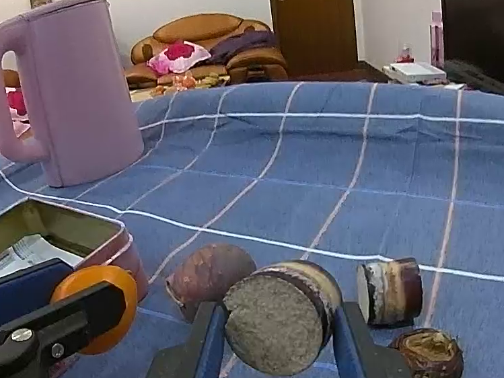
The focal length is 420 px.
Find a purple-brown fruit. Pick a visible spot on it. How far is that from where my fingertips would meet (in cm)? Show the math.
Where the fingertips would meet: pixel (278, 320), depth ≈ 12.9 cm
Purple-brown fruit: pixel (212, 270), depth ≈ 20.7 cm
Forward = object depth − fingertip depth = 20.7 − 12.9 = 7.8 cm
Right of the fingertips ≈ -3.3 cm
Down from the fingertips ≈ -0.4 cm
Total distance = √(forward² + right² + down²) = √(7.8² + (-3.3)² + (-0.4)²) = 8.5 cm
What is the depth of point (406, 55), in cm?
228.9
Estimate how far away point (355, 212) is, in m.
0.318
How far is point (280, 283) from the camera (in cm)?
11.7
